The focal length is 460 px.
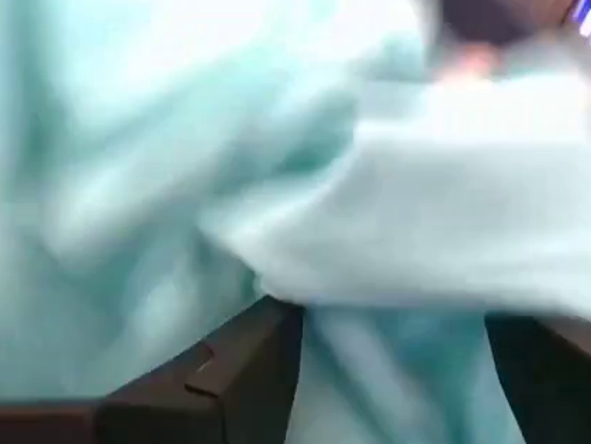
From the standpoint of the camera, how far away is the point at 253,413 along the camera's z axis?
2.70 inches

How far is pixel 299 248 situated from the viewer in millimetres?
88

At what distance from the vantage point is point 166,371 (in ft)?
0.215

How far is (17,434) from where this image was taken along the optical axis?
35 millimetres

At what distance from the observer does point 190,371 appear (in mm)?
65

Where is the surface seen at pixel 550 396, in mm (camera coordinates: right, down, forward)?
(44, 30, 73)

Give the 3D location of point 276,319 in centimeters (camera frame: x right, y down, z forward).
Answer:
(-0.3, 1.8, 8.3)

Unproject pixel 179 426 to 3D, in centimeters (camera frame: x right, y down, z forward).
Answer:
(-1.1, 2.0, 4.6)

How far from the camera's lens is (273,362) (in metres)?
0.078

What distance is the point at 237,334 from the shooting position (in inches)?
3.01

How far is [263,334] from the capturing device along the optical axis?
0.249 feet

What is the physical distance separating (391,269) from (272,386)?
0.100 feet

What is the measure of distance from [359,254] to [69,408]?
60 mm

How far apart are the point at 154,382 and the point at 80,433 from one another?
0.028 metres

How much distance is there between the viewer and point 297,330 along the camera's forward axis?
94mm
